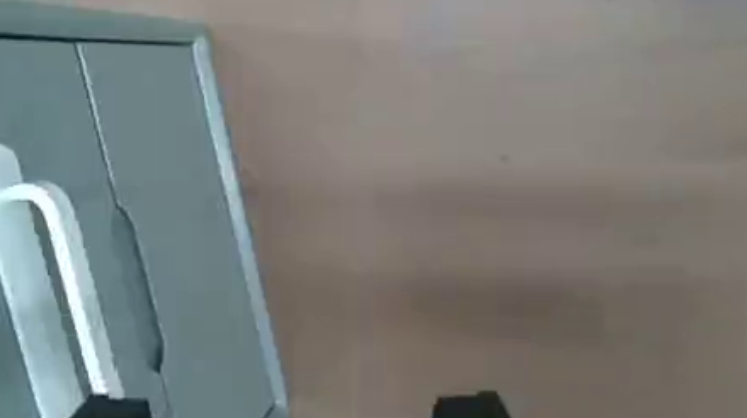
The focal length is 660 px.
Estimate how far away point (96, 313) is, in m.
0.308
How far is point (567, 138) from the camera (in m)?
0.486
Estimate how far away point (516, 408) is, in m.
0.536
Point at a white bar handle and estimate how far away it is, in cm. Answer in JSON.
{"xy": [2, 192], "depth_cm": 30.2}
